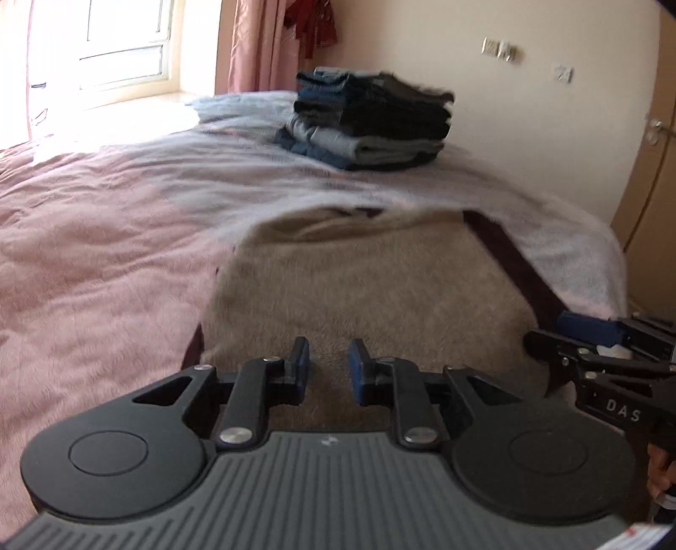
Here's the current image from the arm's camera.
State how much farther from the camera the spot at pixel 374,60 is than the spot at pixel 113,176. Round it. Tell me briefly. Answer: The gap is 118 cm.
whats closer to the camera the spot at pixel 288,375 or the spot at pixel 128,130
Tell me briefly. Answer: The spot at pixel 288,375 is in front.
I need to know: is the spot at pixel 163,316 over 10 cm from the camera? True or false? Answer: true
Does the spot at pixel 351,94 sit beyond the 80 cm mark from the camera? True or false? Answer: false
How far does the camera sit from the spot at pixel 377,115? Round it. Tell me briefly. Answer: About 52 cm.
